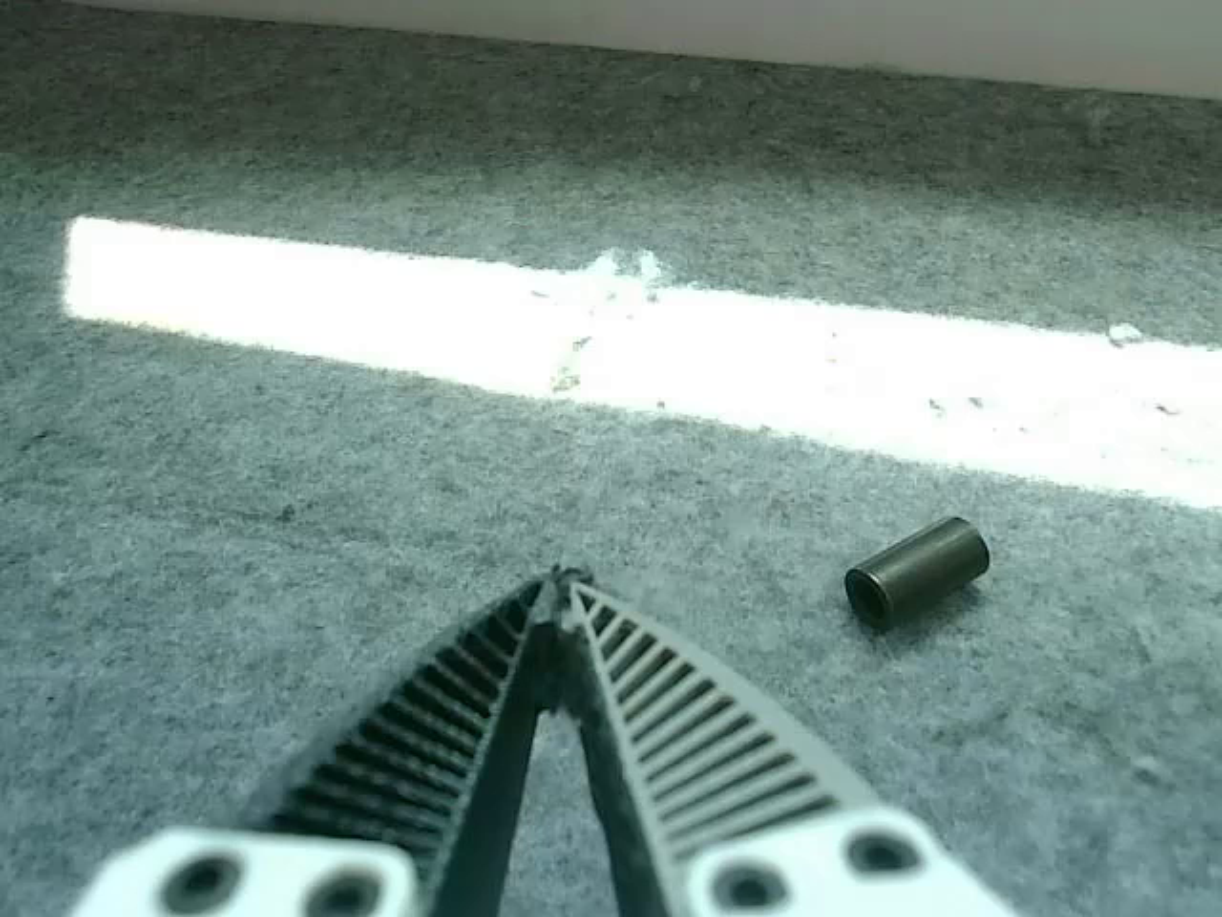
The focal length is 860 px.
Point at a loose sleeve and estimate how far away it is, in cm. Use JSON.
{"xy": [917, 575], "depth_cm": 22.0}
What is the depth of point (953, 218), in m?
0.34
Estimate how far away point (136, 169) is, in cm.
36.4
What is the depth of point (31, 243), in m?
0.33
